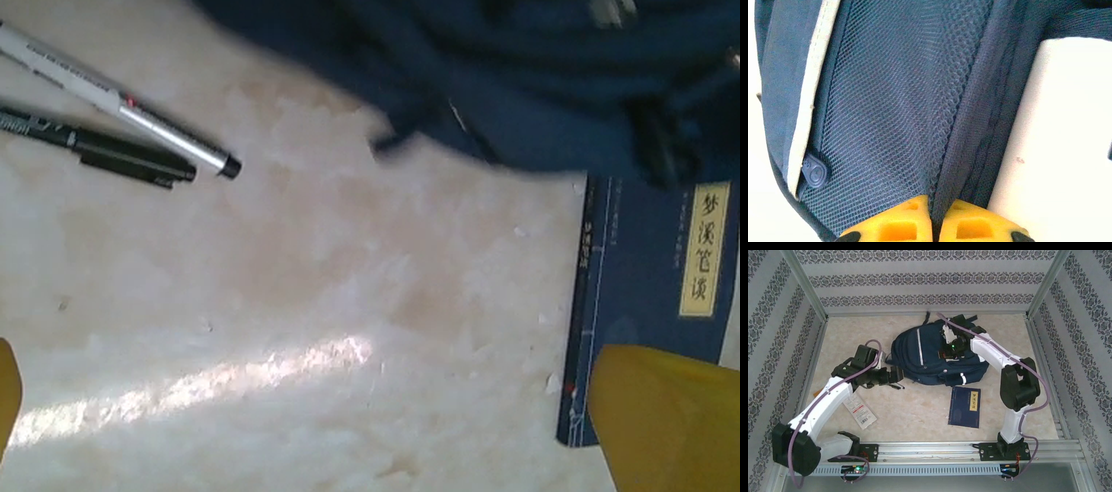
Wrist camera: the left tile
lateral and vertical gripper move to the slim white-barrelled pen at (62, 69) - 87 millimetres left; 12 millimetres up.
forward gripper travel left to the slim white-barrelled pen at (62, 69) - 130 millimetres.
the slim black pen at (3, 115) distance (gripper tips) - 152 millimetres.
